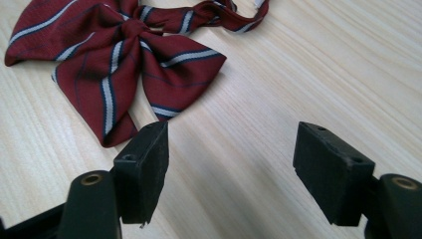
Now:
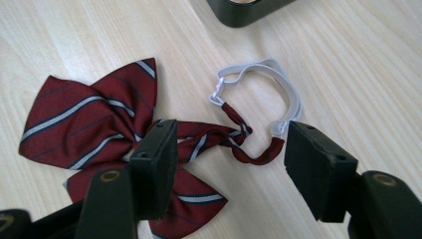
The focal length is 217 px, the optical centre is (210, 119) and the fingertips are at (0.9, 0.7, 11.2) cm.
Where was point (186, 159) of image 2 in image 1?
[177, 30]
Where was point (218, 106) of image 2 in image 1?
out of view
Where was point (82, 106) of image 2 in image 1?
[68, 7]
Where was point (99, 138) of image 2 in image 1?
[86, 31]
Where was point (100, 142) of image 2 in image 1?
[88, 35]
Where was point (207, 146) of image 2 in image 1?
[196, 24]
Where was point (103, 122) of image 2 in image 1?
[89, 13]
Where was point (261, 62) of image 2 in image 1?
out of view
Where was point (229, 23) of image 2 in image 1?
out of view
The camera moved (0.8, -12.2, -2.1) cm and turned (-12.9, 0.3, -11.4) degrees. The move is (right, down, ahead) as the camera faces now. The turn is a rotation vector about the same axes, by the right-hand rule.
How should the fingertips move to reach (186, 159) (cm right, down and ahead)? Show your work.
Same point in image 1: (177, 30)
Lens distortion: small
Without the rotation = (177, 30) rotated by (12.9, -0.3, 11.4) degrees = (197, -40)
Parallax in y = -40 − 159 = -199 px
Pixels from centre = -40 − 119 = -159 px
Depth = (focal length × move down − pixels from centre × move ahead) / parallax = (217 × (-12.2) − (-159) × (-2.1)) / (-199) = (-2647.4 − 333.9) / (-199) = -2981.3 / (-199) = 15.0 cm
Right of the camera = (x − centre x) × depth / focal length = (186 − 210) × 15.0 / 217 = -1.7 cm
Down from the camera = (y − centre y) × depth / focal length = (159 − 119) × 15.0 / 217 = 2.8 cm
From the fingertips = (right, down, depth) − fingertips = (-1.7, 2.8, 15.0) − (0.9, 0.7, 11.2) = (-2.6, 2.1, 3.8) cm
Between the fingers? no
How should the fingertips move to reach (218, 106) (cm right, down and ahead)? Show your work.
Same point in image 1: out of view, so can't triangulate
Estimated depth ≈ 16.7 cm
Right of the camera = (x − centre x) × depth / focal length = (218 − 210) × 16.7 / 217 = 0.6 cm
Down from the camera = (y − centre y) × depth / focal length = (106 − 119) × 16.7 / 217 = -1.0 cm
From the fingertips = (right, down, depth) − fingertips = (0.6, -1.0, 16.7) − (0.9, 0.7, 11.2) = (-0.3, -1.7, 5.5) cm
Between the fingers? no
